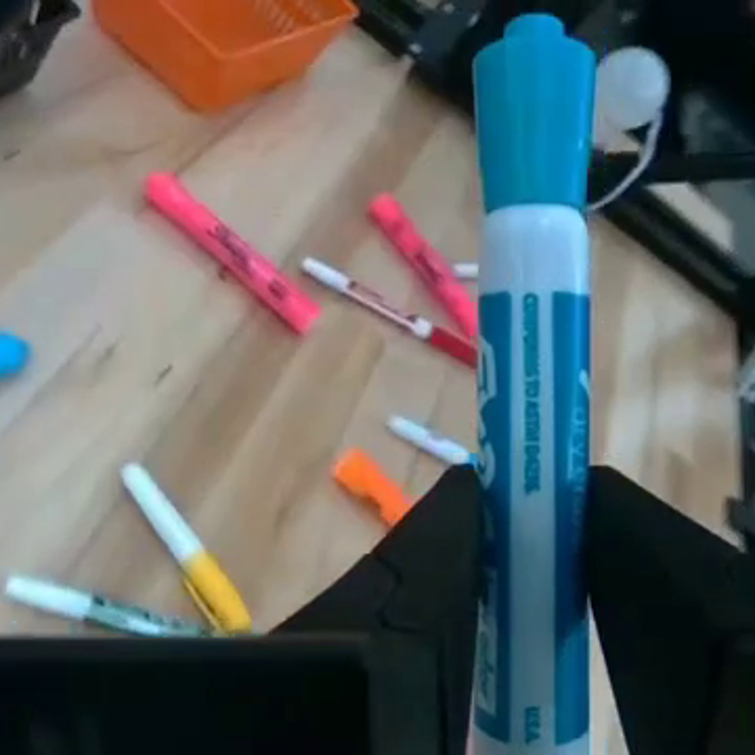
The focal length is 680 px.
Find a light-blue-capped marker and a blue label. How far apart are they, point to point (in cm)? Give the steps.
Light-blue-capped marker: pixel (537, 66), depth ~ 9.8 cm
Blue label: pixel (569, 305), depth ~ 9.8 cm
Difference in the image plane ~ 3.5 cm
Depth difference = 9.8 - 9.8 = 0.0 cm
Distance = sqrt(difference in the image plane**2 + depth difference**2) = sqrt(3.5**2 + 0.0**2) = 3.5 cm
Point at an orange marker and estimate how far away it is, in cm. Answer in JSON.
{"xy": [359, 475], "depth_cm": 35.6}
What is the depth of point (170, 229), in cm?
38.1
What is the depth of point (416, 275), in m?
0.474
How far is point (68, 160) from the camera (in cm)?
36.6
